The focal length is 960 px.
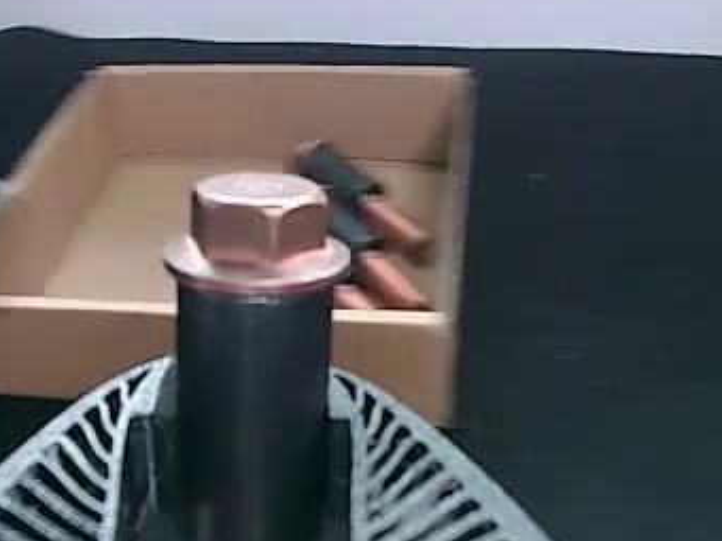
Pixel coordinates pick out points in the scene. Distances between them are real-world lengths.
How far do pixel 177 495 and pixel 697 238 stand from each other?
0.282m

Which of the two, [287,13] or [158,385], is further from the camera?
[287,13]

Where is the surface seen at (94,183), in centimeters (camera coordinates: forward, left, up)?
(39.5, 11.2, 3.6)

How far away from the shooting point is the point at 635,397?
0.988ft

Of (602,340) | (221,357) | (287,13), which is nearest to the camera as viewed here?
(221,357)

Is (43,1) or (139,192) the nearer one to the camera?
(139,192)

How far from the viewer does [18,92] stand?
471 mm

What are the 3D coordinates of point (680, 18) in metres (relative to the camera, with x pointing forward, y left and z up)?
(0.468, -0.150, 0.120)

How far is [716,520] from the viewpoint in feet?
0.870

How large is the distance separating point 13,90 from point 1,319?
225 millimetres

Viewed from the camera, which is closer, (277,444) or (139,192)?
(277,444)

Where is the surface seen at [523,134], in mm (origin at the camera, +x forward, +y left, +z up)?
(426, -71, 59)

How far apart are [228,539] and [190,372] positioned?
0.022 metres

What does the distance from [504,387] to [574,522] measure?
0.172 ft

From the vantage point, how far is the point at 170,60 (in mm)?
490

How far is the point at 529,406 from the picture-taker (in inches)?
11.82

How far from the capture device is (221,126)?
0.401 m

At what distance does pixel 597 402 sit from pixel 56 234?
0.676 feet

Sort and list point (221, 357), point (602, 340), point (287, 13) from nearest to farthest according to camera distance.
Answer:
point (221, 357) < point (602, 340) < point (287, 13)

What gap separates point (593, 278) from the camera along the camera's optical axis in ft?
1.136

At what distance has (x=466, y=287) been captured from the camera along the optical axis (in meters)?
0.345

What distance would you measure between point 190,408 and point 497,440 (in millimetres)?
188

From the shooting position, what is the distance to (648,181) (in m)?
0.390
